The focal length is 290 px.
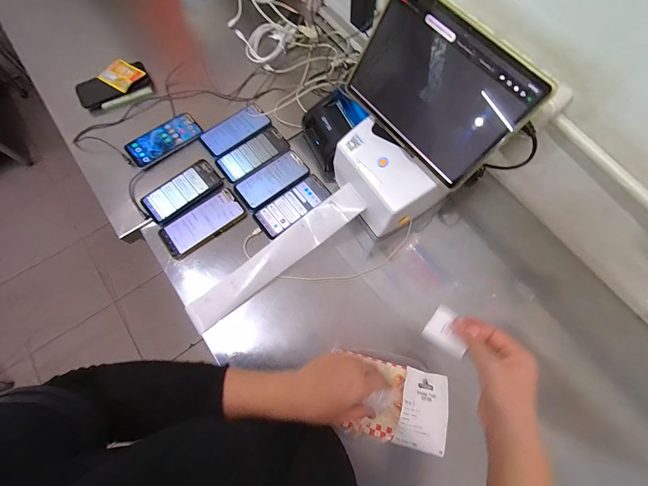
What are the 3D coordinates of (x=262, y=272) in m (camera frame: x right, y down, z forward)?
(-0.121, 0.058, 0.577)

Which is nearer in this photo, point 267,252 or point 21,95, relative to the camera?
point 267,252

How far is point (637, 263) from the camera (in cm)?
51.8

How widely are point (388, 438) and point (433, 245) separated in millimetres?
787

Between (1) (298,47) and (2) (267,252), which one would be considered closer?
(2) (267,252)

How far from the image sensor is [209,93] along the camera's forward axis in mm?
716

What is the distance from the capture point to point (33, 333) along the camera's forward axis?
1.411 m

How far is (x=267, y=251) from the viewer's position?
58.1 centimetres

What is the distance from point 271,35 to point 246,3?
0.385 ft

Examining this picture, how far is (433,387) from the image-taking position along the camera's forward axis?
1.540 feet

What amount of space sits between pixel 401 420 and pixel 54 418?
1.373 feet

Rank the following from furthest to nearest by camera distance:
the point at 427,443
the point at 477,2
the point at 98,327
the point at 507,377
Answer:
the point at 98,327, the point at 477,2, the point at 427,443, the point at 507,377

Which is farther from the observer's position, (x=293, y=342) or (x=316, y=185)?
(x=316, y=185)

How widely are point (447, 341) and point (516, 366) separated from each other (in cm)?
7.5

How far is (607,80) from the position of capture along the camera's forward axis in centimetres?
43.2

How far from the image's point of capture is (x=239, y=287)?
57.1 centimetres

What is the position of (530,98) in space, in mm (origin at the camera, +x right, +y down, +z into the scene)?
(243, -170, 345)

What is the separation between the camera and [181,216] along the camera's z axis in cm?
61.2

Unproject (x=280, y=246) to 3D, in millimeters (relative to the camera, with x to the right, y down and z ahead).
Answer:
(-85, 6, 577)

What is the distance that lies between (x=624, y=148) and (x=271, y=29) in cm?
79.7

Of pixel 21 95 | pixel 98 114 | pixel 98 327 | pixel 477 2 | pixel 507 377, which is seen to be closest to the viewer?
pixel 507 377

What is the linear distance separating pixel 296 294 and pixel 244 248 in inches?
5.75

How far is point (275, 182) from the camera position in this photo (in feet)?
2.108
